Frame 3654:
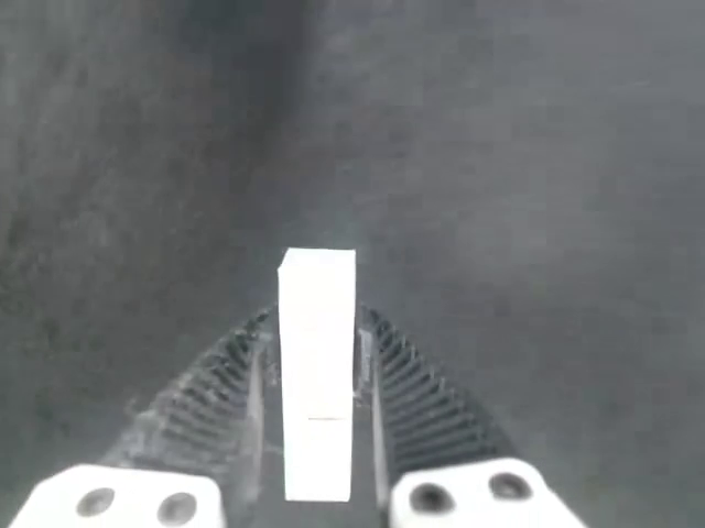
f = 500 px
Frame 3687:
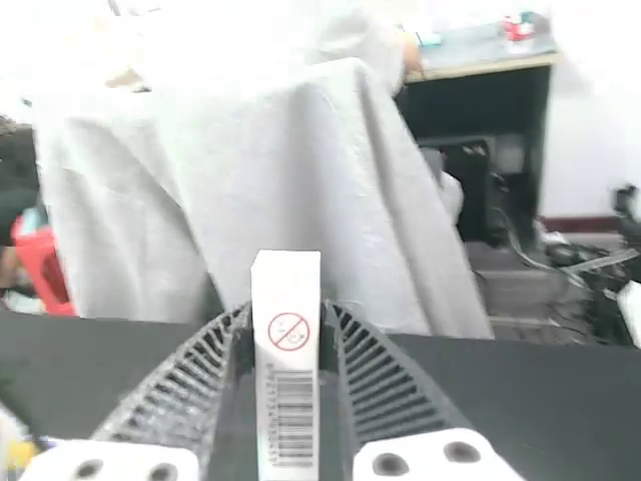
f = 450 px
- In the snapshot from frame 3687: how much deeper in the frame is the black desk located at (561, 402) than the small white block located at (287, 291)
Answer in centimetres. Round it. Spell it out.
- Twenty-three centimetres
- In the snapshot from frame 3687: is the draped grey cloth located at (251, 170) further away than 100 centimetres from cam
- No
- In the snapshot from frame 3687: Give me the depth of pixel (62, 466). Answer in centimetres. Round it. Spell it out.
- Seven centimetres
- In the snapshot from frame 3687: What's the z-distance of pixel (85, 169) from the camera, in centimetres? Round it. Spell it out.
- Fifty-seven centimetres
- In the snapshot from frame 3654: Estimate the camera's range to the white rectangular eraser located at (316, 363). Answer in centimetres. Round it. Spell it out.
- Twelve centimetres
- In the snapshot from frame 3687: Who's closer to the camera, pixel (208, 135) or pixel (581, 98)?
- Pixel (208, 135)
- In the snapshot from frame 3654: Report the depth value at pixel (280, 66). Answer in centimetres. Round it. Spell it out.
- Sixteen centimetres
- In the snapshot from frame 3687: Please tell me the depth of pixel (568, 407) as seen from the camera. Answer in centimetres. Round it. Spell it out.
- Thirty-five centimetres
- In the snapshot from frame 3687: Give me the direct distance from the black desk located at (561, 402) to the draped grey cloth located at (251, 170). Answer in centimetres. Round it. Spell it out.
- Thirty-seven centimetres
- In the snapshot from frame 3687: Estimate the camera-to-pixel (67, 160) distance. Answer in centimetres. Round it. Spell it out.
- Fifty-seven centimetres
